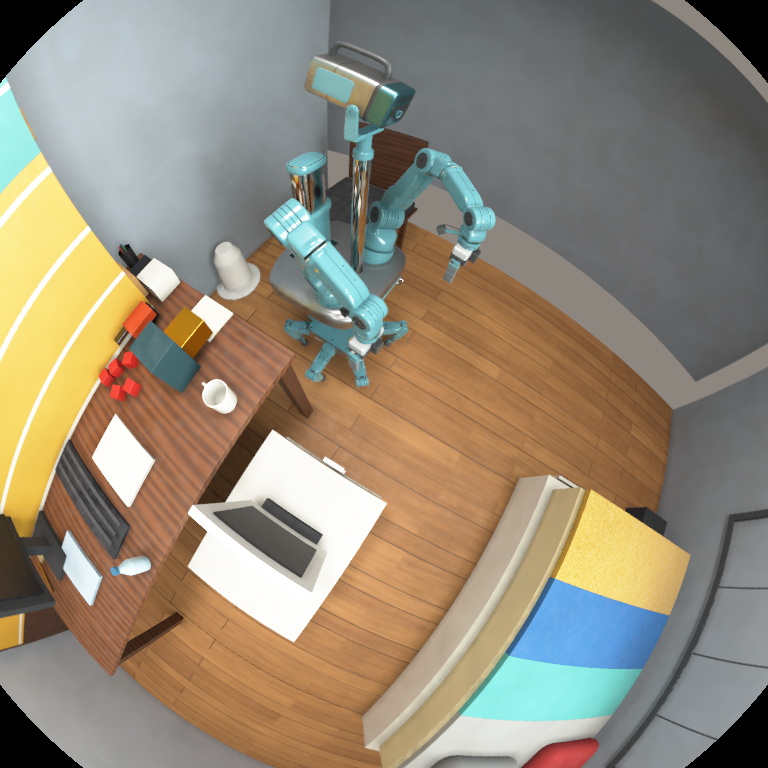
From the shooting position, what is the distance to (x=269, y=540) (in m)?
0.702

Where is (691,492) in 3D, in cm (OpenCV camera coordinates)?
(254.3, 89.7, 134.3)

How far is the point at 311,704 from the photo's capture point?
1.004 meters

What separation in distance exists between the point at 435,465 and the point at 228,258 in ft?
6.015

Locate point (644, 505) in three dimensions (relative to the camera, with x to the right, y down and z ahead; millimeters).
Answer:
(2209, 1030, 1644)

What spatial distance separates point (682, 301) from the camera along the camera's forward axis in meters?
1.766

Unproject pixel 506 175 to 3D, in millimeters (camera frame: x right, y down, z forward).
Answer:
(1120, -1907, 2054)

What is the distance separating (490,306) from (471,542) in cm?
163.9

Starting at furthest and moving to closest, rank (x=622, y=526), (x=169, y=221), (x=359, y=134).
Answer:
(x=169, y=221)
(x=622, y=526)
(x=359, y=134)

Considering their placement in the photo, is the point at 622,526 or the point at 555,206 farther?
the point at 555,206

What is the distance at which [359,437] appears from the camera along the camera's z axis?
164.5cm

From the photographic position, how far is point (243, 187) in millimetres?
1501

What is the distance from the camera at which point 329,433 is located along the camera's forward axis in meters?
1.635

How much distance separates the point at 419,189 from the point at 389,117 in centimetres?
39.0

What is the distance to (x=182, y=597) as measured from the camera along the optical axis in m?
1.165

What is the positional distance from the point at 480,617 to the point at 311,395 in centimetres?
154.0

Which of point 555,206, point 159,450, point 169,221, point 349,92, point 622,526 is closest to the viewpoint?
point 349,92

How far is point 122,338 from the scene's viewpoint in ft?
2.713

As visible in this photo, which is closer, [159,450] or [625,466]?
[159,450]

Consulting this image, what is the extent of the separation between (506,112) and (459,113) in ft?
1.389

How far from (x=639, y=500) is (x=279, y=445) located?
270.6cm

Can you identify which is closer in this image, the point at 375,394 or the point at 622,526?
the point at 622,526

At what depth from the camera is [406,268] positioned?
2.097 meters
